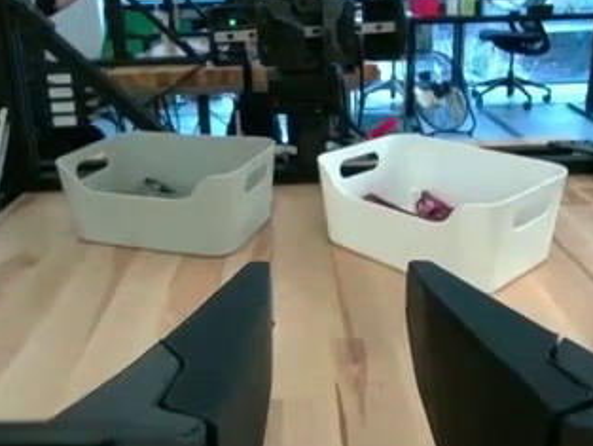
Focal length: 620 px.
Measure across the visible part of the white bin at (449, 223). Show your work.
True size ≈ 20.6 cm
Edge pixels: (321, 180), (553, 234)
Size in pixels = √((553 − 321)² + (234 − 180)²) = 238 px
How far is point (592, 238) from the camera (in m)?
0.583
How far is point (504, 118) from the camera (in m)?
4.094
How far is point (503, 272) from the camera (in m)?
0.479
